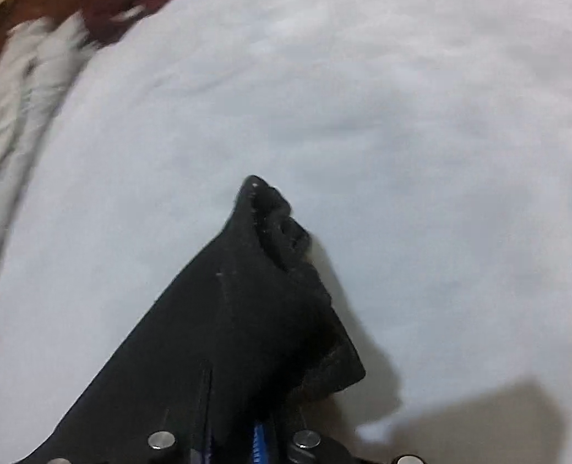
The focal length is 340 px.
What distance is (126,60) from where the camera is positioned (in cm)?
72.6

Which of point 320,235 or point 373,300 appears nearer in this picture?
point 373,300

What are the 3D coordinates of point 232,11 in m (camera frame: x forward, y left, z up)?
(0.493, 0.075, 0.392)

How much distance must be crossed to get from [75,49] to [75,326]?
1196 millimetres

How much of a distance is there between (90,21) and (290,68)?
1141 millimetres

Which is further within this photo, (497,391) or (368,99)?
(368,99)

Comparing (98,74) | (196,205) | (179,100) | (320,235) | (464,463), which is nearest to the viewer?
(464,463)

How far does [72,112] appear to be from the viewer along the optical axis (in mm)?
822

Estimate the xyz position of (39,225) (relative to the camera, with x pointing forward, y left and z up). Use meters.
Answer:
(0.566, 0.505, 0.032)

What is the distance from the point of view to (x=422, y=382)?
0.492ft

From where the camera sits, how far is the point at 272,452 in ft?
0.236

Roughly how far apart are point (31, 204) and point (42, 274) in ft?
1.191

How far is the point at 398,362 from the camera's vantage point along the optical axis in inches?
6.35

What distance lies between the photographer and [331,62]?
12.03 inches

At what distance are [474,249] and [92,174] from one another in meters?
0.552

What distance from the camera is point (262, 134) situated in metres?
0.300

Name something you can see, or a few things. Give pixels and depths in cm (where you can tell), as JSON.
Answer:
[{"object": "sheet", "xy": [398, 105], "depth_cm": 24.0}, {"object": "pants", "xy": [244, 308]}]

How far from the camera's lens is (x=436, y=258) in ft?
0.582
